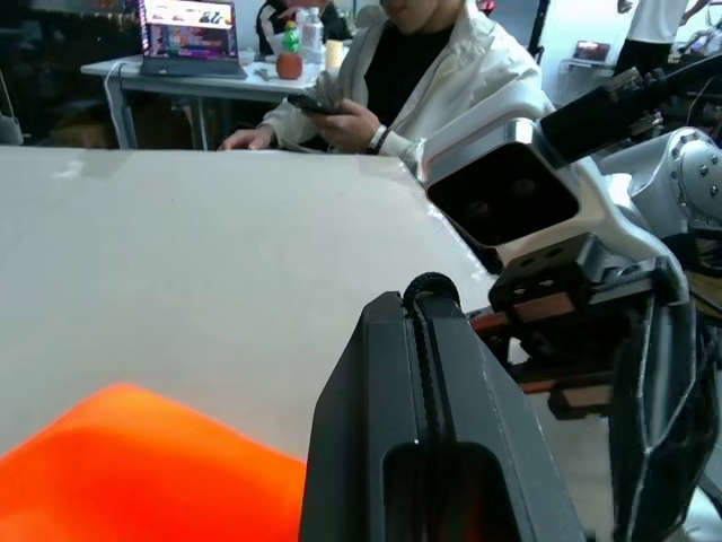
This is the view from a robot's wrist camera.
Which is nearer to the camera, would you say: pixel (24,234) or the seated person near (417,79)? pixel (24,234)
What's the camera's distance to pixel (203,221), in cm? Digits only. 42.4
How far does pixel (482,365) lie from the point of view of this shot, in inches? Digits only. 2.7
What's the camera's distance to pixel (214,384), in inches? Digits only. 9.8
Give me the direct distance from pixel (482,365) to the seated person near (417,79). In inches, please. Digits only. 37.0
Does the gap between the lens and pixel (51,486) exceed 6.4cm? Yes.
